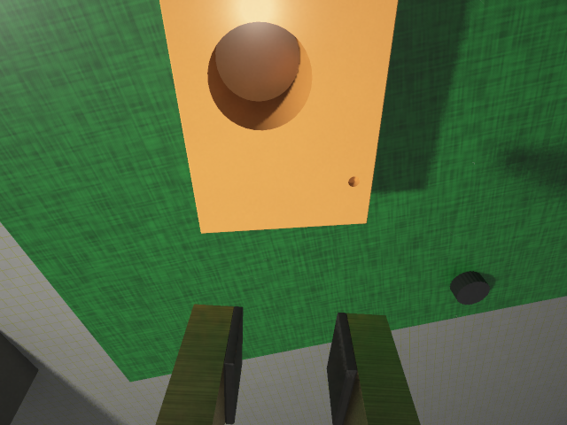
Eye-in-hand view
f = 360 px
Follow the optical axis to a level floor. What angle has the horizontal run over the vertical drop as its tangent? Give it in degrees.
34
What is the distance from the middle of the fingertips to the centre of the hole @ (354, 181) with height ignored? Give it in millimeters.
62
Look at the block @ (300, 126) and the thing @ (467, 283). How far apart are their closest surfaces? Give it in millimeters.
190
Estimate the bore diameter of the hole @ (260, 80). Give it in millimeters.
54
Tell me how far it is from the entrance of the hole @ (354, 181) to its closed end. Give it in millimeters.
5
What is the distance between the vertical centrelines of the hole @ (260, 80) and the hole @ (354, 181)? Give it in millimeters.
84
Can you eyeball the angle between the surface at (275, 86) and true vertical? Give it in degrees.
90
